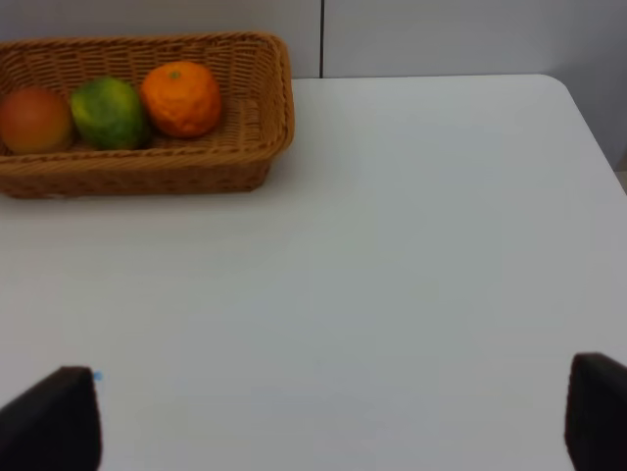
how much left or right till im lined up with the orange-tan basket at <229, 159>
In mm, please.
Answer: Left: 60 millimetres
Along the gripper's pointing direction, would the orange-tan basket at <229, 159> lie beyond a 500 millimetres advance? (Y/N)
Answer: N
